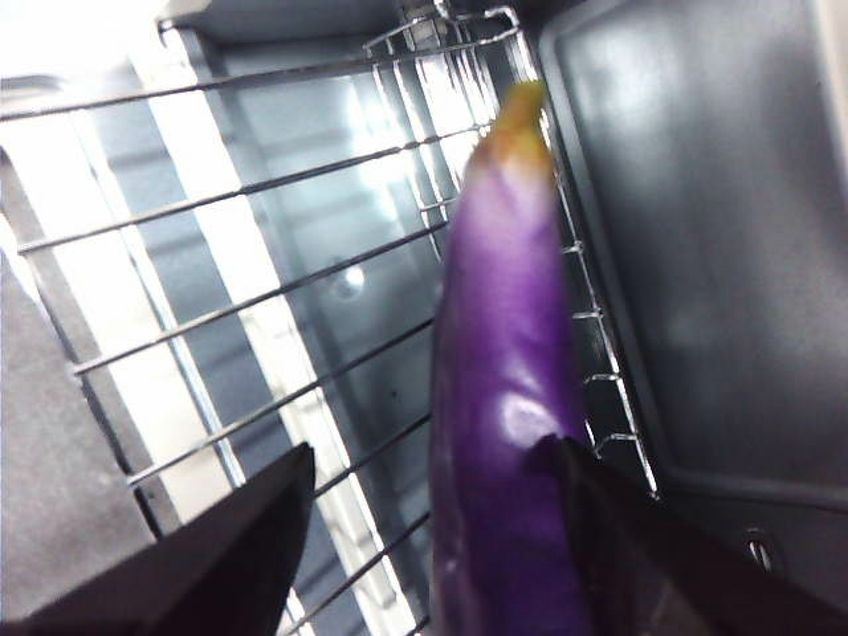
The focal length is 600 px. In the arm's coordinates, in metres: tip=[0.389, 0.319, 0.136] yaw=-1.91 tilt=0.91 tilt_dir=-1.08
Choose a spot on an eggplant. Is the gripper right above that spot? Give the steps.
Eggplant: pixel (510, 452)
Spot straight below the gripper: (439, 459)
Gap right in the picture ≈ 0.005 m
Gap up in the picture ≈ 0.002 m
Picture right, in the arm's axes = (cos(yaw), sin(yaw)) = (cos(-1.91), sin(-1.91)) = (-0.333, -0.943)
Picture up, in the arm's axes = (-sin(yaw), cos(yaw)) = (0.943, -0.333)
Move = gap right · picture right + gap up · picture up = 0.005 · (-0.333, -0.943) + 0.002 · (0.943, -0.333) = (0.000, -0.005) m
Target = tip + move = (0.389, 0.319) + (0.000, -0.005) = (0.389, 0.314) m
Distance to move = √(0.000² + (-0.005)²) = 0.005 m
Lined up (within 0.02 m)? 0.005 < 0.02, so yes
